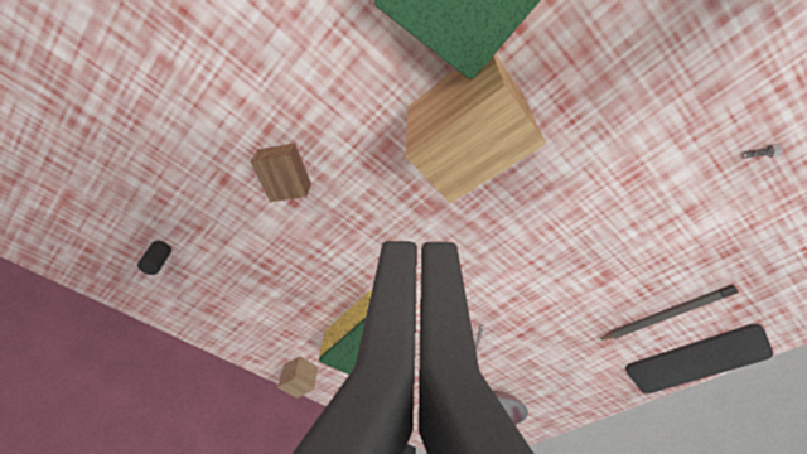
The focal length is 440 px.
Q1. Looking at the image, does the cap sit to the right of the end effector? (yes/no)
A1. no

Q2. Need the left-right offset of the pen wrt the fingertips. Roughly is fine. Say it as you would aloud.
A2. right twenty-six centimetres

Q3. tcp to the cap along the approach axis, how far
Roughly is fine. Say it as you would aloud.
A3. twenty-one centimetres

Q4. How far back from the lens is the pen? Roughly is fine. Say it as you would aloud.
A4. forty-four centimetres

Q5. distance left right from fingers to the block @ (x=281, y=172)? Roughly is fine. Say it as you would aloud.
A5. left eleven centimetres

Q6. Looking at the image, is the bolt situated on the gripper's left or right?
A6. right

